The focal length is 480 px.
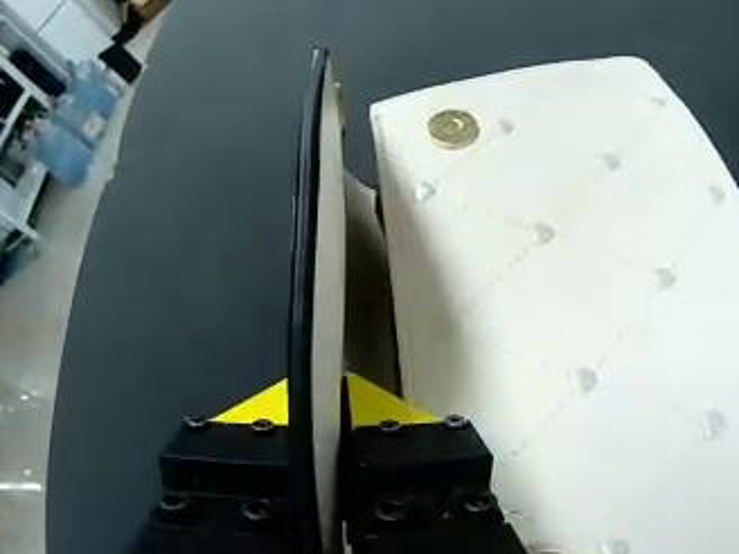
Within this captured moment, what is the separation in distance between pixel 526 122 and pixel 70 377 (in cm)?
41.0

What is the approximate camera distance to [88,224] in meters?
2.48

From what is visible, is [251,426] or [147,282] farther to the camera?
[147,282]

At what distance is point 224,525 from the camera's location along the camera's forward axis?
0.07 metres

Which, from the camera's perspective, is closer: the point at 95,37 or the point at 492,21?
the point at 492,21

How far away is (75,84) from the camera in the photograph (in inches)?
111.33

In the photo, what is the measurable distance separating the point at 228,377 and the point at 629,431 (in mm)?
229

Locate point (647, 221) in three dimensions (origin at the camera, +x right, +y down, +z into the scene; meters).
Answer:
(0.085, -0.014, 0.127)

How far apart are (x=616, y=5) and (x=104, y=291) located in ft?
1.58

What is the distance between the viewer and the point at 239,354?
0.918 feet

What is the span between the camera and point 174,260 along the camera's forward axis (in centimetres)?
36.0

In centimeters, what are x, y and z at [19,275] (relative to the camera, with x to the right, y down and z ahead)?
(-247.0, 7.8, 273.8)

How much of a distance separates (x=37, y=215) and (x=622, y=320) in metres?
3.99

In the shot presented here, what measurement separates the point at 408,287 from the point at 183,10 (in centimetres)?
84.5

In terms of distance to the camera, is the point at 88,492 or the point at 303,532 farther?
the point at 88,492

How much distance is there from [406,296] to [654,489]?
0.09m

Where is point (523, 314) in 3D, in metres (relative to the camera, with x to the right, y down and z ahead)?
(0.043, 0.011, 0.128)

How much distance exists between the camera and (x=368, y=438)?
8.6 cm

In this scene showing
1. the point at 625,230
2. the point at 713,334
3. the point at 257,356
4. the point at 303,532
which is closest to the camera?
the point at 303,532

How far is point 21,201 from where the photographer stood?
2892mm

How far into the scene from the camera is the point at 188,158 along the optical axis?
428mm

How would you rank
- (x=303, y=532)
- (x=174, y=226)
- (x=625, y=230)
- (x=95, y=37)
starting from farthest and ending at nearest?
(x=95, y=37), (x=174, y=226), (x=625, y=230), (x=303, y=532)

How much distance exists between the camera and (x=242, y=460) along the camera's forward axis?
77 millimetres
